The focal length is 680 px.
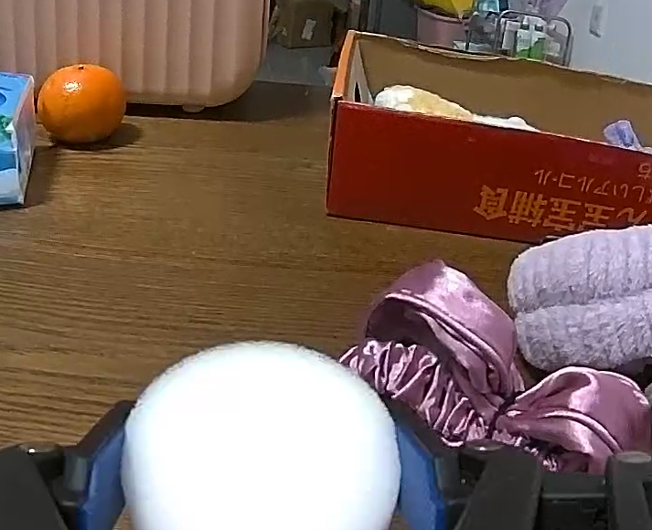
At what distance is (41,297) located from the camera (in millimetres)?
301

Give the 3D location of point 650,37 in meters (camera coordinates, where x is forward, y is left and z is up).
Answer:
(1.529, -0.833, 0.566)

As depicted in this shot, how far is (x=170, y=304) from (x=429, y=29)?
2.692 m

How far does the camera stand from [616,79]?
567 millimetres

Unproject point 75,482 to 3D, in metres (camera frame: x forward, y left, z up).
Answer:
(0.100, 0.039, -0.035)

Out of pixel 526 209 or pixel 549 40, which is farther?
pixel 549 40

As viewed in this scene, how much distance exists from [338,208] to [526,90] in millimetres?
275

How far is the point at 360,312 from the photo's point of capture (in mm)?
324

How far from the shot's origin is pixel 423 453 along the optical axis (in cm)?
11.8

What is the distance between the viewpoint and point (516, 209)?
39.3cm

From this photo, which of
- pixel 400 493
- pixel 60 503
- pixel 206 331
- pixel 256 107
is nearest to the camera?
pixel 60 503

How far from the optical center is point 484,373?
21.8cm

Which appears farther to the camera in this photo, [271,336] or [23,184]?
[23,184]

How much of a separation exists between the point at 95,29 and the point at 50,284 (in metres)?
0.268

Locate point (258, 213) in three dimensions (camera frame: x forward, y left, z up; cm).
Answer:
(40.2, 4.0, 3.0)

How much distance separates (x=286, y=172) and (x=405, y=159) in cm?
10.6

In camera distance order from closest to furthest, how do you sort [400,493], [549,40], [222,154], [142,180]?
[400,493], [142,180], [222,154], [549,40]

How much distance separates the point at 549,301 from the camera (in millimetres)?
268

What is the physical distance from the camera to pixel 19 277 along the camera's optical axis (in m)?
0.313

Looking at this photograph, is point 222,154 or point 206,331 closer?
point 206,331

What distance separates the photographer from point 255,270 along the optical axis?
13.57 inches

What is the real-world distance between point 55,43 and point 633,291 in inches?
17.86

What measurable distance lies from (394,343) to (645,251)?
0.342ft
